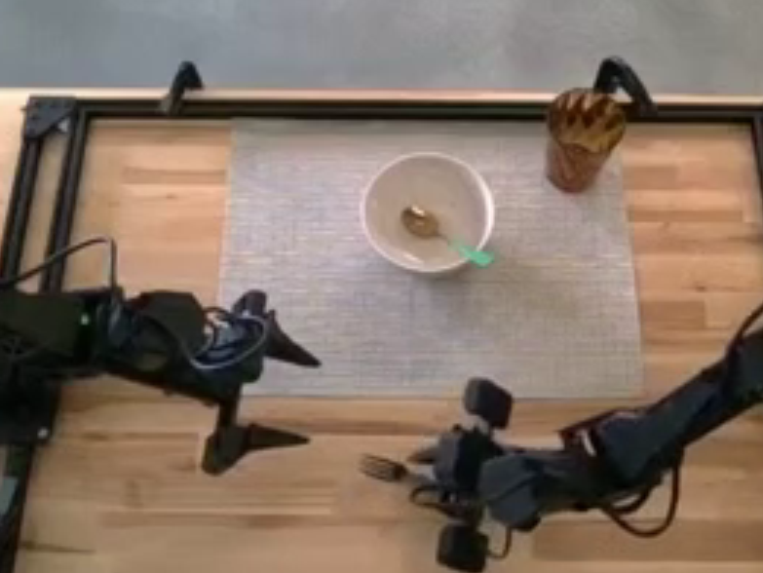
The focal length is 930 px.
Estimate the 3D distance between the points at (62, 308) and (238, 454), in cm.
20.6
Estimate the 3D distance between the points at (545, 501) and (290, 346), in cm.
31.0
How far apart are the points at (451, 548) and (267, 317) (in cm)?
28.7
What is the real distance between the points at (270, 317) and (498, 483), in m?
0.292
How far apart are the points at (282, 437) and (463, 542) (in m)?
0.201
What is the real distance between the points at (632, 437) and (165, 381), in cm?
43.4
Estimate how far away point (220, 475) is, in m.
0.888
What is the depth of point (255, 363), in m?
0.855
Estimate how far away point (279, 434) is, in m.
0.910
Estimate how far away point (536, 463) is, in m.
0.800
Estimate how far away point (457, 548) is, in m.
0.884
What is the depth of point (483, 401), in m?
0.943
